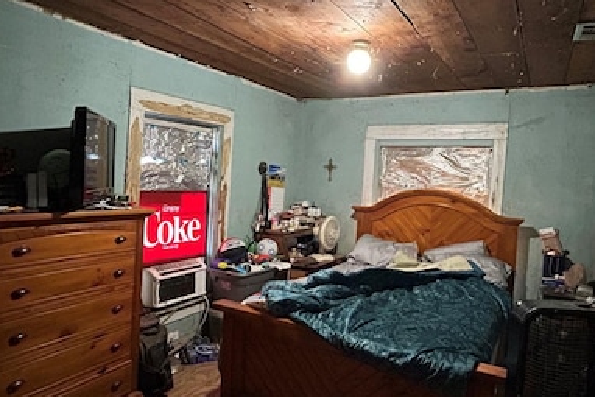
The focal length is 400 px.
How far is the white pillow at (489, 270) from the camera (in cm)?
323.6
